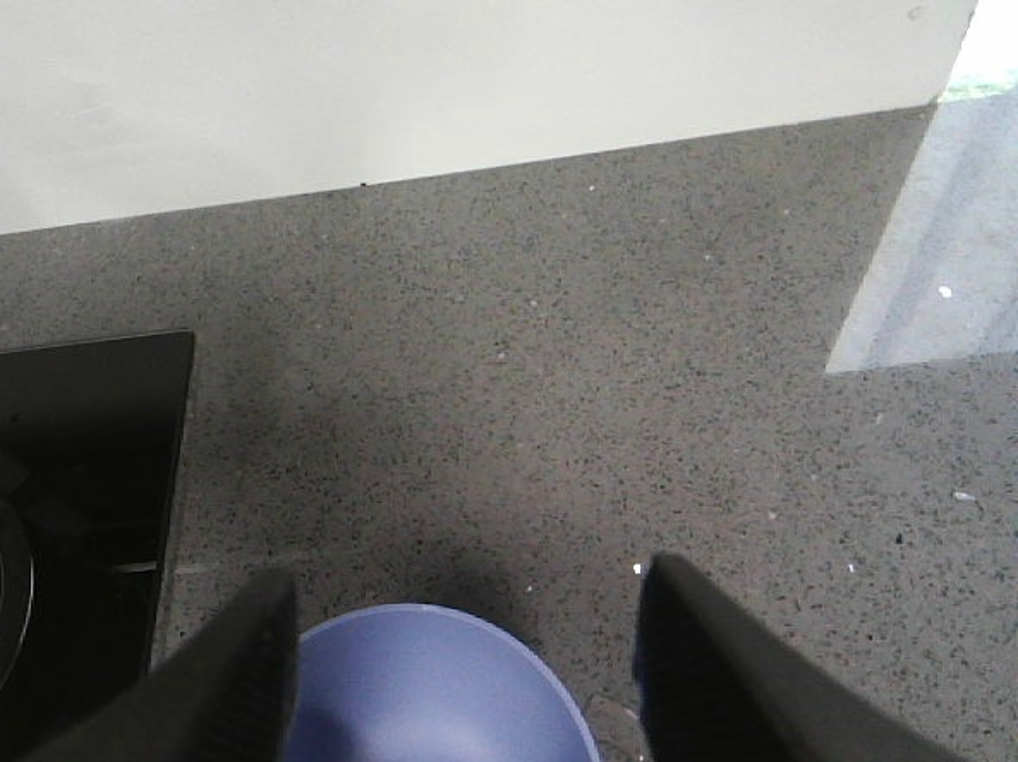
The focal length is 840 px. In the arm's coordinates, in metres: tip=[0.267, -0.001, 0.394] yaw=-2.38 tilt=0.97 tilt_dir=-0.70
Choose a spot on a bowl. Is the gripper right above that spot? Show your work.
Bowl: at (428, 719)
Going straight down, the gripper lands: below the picture
Error right in the picture ≈ -0.061 m
Error up in the picture ≈ 0.049 m
Picture right, in the arm's axes = (cos(yaw), sin(yaw)) = (cos(-2.38), sin(-2.38)) = (-0.724, -0.690)
Picture up, in the arm's axes = (-sin(yaw), cos(yaw)) = (0.690, -0.724)
Move = error right · picture right + error up · picture up = -0.061 · (-0.724, -0.690) + 0.049 · (0.690, -0.724) = (0.078, 0.007) m
Goal = tip + move = (0.267, -0.001) + (0.078, 0.007) = (0.345, 0.006) m
Distance to move = √(0.078² + 0.007²) = 0.078 m
Lined up (within 0.02 m)? 0.078 ≥ 0.02, so no
